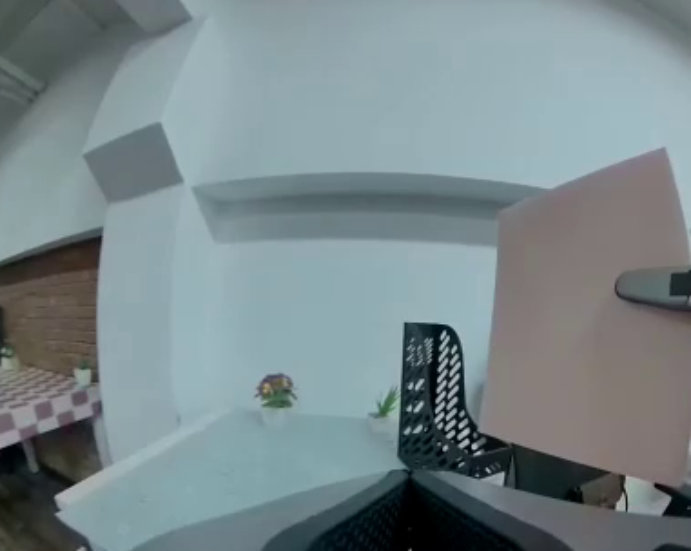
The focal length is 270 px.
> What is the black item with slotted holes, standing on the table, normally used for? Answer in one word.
Filing
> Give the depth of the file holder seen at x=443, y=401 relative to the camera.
approximately 49.9 centimeters
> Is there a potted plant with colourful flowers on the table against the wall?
Yes, a potted plant with colourful flowers is on the table.
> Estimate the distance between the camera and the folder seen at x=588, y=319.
approximately 19.6 centimeters
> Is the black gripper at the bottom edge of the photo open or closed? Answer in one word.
Closed
